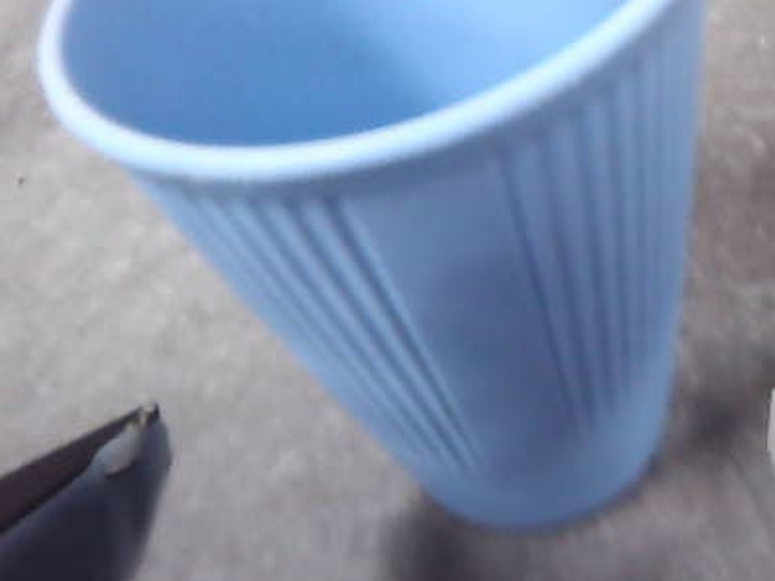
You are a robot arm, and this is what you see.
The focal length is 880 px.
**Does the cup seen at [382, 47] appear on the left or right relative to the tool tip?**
Left

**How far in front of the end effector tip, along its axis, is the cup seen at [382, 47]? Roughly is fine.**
About 2 inches

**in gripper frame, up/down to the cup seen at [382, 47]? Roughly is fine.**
2 inches up

